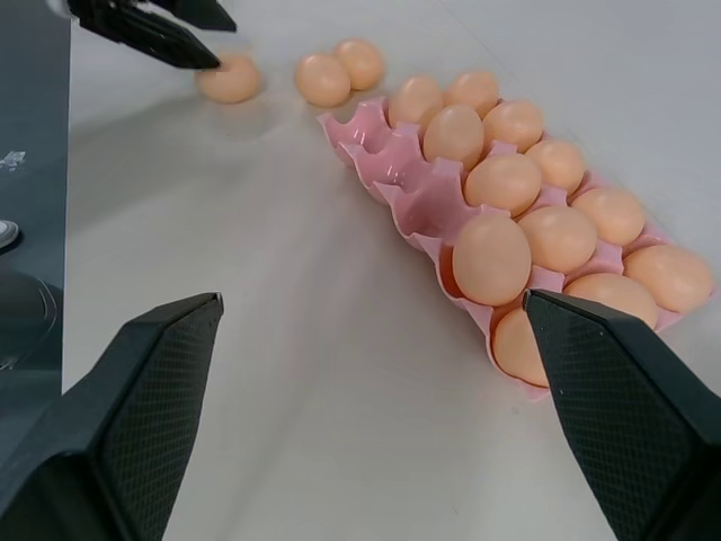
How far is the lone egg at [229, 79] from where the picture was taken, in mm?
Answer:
approx. 349 mm
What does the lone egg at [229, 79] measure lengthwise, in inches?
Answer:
approx. 1.9 in
